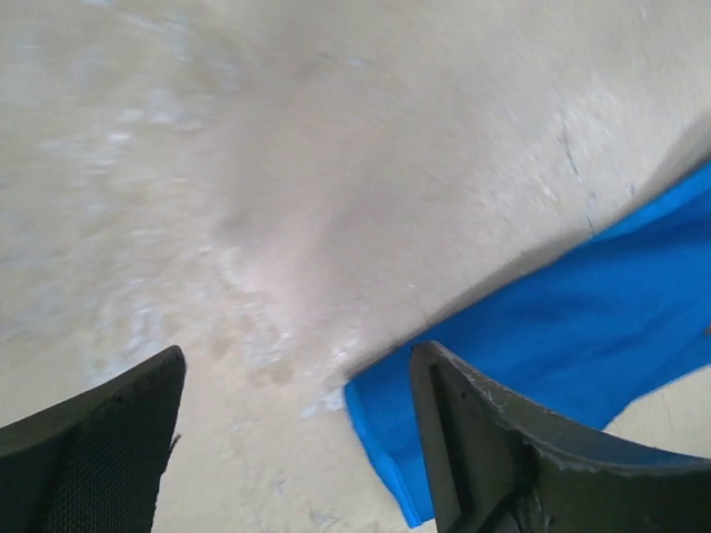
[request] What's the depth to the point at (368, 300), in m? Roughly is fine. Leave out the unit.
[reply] 0.26
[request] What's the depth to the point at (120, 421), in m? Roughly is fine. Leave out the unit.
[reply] 0.10
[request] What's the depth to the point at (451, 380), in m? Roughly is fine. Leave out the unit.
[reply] 0.12
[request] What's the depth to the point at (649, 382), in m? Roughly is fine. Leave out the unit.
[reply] 0.27
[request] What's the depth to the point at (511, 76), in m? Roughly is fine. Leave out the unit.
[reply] 0.23
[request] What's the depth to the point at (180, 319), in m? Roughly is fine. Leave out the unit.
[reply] 0.25
